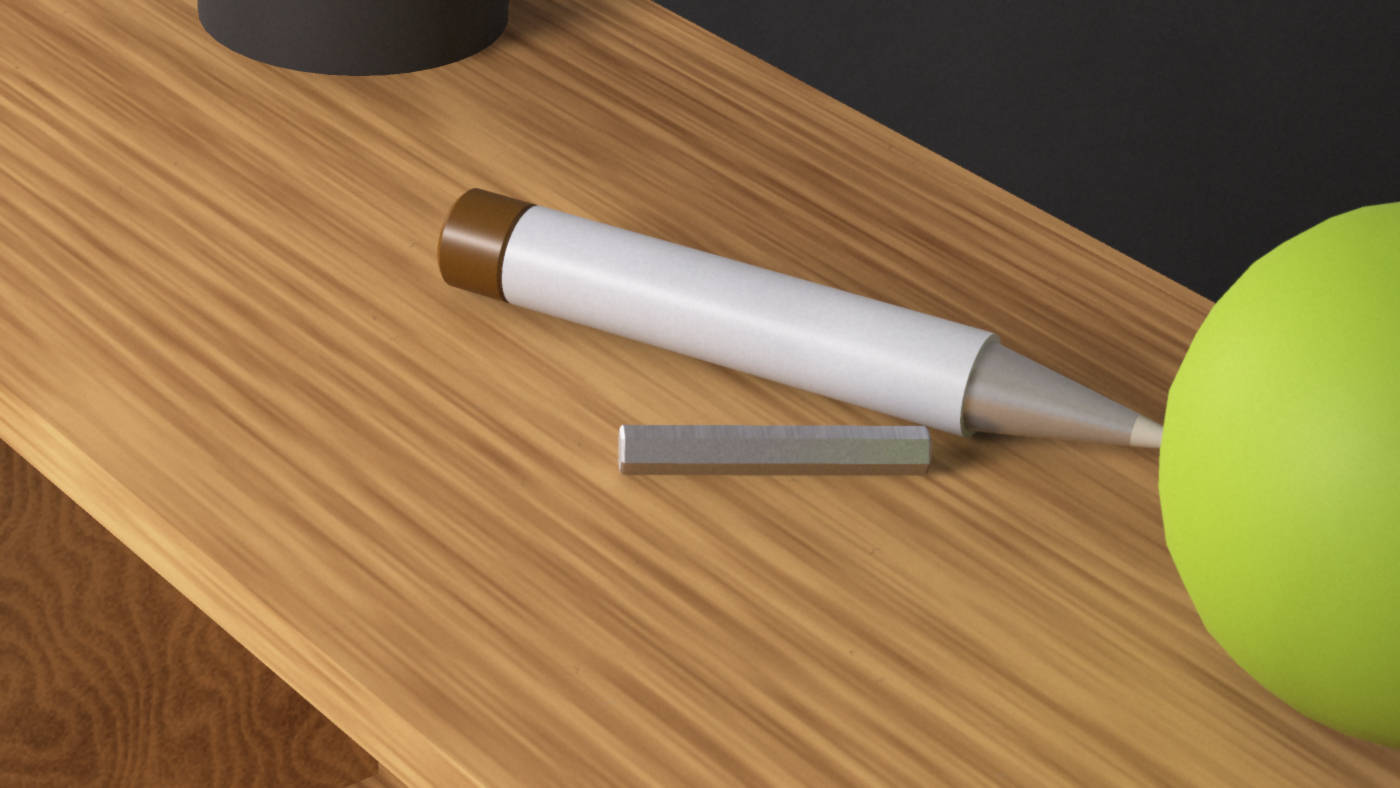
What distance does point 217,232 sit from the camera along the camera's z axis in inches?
20.83

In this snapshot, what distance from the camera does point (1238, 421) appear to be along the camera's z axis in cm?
39.7

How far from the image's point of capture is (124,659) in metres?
0.724

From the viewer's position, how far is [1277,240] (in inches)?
42.24

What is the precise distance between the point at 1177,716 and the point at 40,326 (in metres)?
0.192

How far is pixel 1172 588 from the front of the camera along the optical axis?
453 millimetres

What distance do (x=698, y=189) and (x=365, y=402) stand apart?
94 mm

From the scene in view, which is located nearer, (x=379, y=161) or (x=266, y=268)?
(x=266, y=268)

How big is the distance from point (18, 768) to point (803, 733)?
34.6 centimetres

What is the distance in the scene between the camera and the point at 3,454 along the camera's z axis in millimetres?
675

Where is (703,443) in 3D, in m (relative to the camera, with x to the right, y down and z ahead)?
(0.001, 0.007, 0.468)

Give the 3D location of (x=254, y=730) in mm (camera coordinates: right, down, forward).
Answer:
(-108, 81, 762)

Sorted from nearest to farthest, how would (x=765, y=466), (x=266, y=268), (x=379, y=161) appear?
(x=765, y=466) → (x=266, y=268) → (x=379, y=161)

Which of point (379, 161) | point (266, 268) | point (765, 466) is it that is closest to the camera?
point (765, 466)

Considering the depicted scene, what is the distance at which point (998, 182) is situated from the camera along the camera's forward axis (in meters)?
1.116

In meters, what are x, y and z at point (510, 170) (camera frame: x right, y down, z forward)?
(-0.033, -0.039, 0.556)

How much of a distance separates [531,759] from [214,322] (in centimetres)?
12.4

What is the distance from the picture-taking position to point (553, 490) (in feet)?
1.528

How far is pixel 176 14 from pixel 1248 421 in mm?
280

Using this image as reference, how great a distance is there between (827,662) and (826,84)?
0.717 m

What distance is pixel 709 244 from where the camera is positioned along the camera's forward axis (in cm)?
53.6

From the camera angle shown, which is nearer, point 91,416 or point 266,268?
point 91,416
